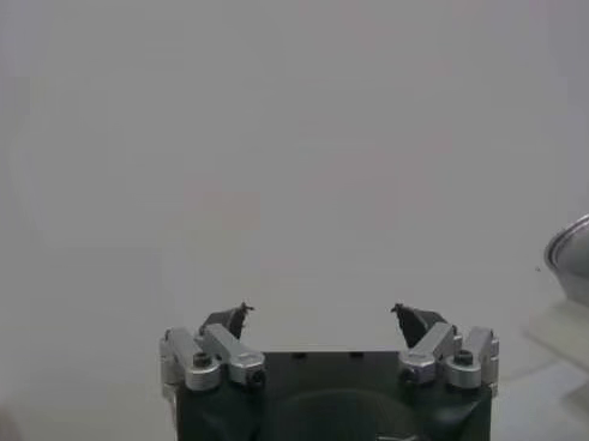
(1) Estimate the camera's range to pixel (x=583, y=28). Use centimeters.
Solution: 55.0 cm
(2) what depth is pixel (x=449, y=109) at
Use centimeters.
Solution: 54.9 cm
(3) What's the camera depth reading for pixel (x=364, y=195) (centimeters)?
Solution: 55.4 cm
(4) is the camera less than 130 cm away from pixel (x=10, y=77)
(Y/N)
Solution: Y
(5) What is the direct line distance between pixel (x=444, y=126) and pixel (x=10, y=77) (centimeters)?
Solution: 59.1 cm
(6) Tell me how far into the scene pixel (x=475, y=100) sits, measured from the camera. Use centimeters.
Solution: 54.9 cm
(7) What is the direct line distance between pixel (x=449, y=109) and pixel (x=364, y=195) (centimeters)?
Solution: 17.0 cm
